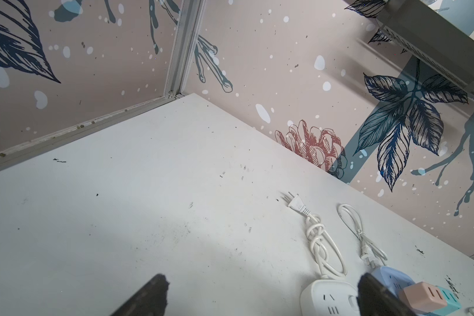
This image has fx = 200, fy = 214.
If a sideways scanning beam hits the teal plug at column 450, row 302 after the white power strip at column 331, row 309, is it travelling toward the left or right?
right
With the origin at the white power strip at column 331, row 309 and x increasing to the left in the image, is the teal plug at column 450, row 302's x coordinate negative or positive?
negative
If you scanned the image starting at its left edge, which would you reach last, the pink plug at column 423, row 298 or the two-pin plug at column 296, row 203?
the pink plug
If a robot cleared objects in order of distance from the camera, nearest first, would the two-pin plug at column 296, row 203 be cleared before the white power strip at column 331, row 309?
no
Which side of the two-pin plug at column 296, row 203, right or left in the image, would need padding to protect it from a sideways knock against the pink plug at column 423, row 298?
right
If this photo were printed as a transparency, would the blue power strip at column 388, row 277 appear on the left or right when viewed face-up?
right
